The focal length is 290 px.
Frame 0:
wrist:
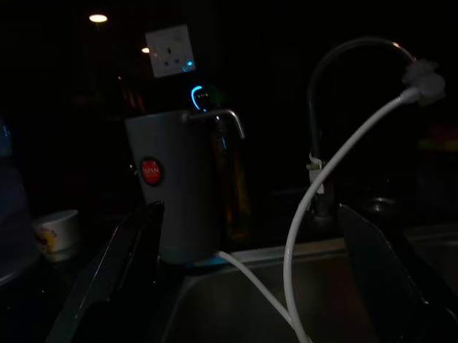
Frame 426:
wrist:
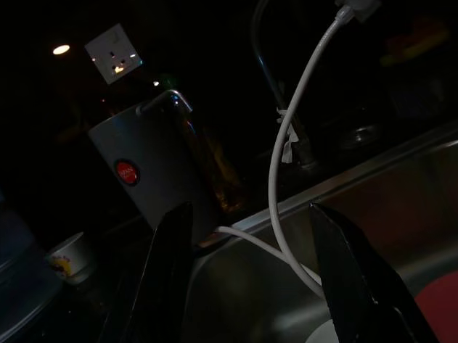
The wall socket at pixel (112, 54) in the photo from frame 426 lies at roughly 53.8 centimetres from the camera.
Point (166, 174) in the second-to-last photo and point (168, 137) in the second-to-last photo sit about 5.5 centimetres from each other.
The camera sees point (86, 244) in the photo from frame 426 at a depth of 59.6 centimetres.
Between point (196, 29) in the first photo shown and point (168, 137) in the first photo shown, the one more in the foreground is point (168, 137) in the first photo shown.
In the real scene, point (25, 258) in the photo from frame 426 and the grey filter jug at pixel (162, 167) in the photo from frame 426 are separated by 32.7 centimetres, point to point.
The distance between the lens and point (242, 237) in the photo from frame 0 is 53.1 centimetres.
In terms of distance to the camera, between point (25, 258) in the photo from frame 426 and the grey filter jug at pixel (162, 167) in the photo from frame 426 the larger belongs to point (25, 258) in the photo from frame 426.
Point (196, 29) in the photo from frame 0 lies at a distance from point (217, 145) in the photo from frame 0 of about 22.1 centimetres.
